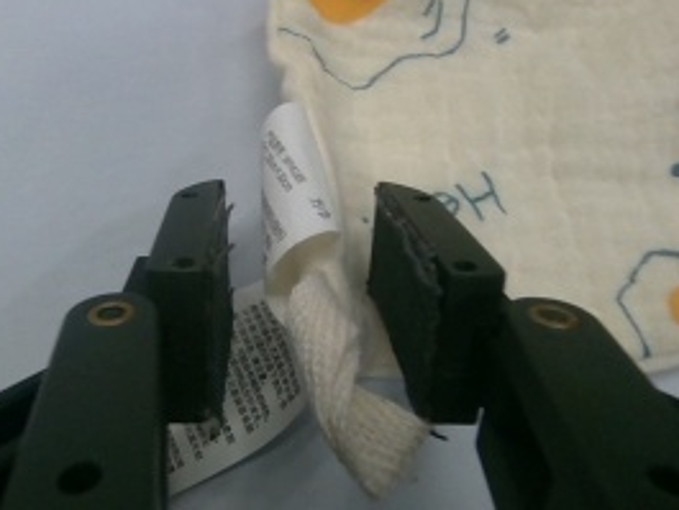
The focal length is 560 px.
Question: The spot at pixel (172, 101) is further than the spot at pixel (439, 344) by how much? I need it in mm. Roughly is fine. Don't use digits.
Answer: forty-three millimetres

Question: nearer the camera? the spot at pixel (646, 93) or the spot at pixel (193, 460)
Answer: the spot at pixel (193, 460)

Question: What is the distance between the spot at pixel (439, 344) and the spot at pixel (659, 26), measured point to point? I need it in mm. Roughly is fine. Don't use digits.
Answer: one hundred twenty-three millimetres

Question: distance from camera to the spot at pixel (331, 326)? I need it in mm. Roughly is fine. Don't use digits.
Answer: eighty-three millimetres

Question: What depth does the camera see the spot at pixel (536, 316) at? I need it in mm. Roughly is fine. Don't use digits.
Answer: seventy-eight millimetres

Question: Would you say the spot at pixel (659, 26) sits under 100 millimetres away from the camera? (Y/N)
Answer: N

